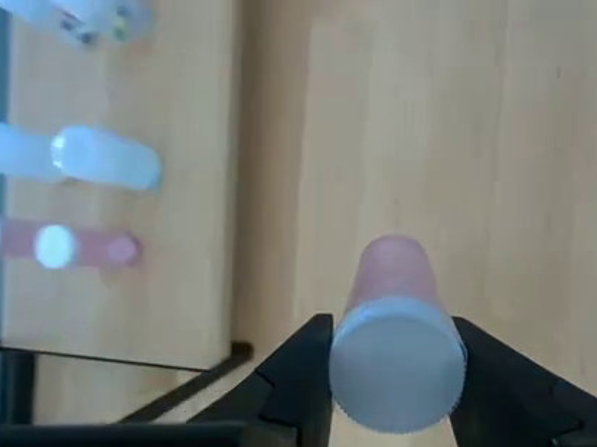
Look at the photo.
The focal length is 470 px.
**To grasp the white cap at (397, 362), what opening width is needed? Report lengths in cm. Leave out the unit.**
2.5

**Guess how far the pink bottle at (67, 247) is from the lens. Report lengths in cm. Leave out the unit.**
27.6

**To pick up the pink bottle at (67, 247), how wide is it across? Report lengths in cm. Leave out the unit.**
2.3

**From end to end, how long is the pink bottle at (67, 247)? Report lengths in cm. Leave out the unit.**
6.6

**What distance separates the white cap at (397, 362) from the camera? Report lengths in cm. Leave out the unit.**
8.5

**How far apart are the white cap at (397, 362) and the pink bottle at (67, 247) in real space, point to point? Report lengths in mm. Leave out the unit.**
263

